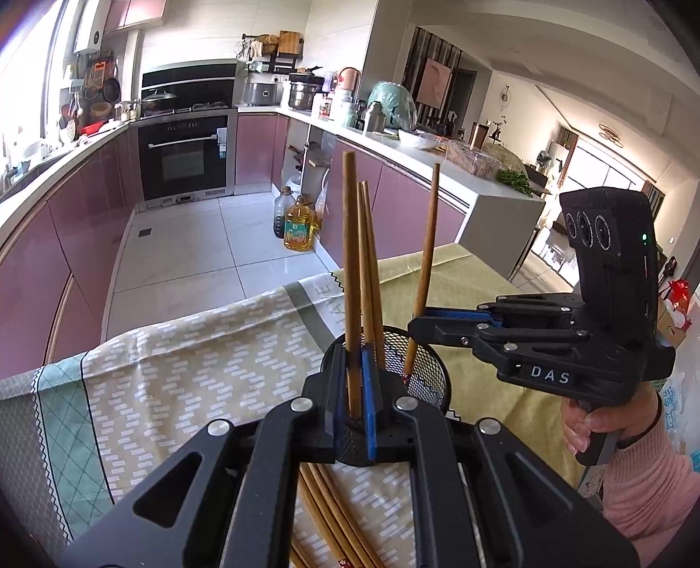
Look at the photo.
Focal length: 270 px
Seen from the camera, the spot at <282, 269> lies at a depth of 150.8 centimeters.
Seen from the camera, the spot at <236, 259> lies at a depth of 149.2 centimeters.
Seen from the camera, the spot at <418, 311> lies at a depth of 17.4 centimeters.
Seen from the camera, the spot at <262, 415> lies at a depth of 21.2 centimeters.
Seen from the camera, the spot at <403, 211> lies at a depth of 90.5 centimeters.
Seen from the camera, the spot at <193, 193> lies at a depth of 188.4 centimeters.
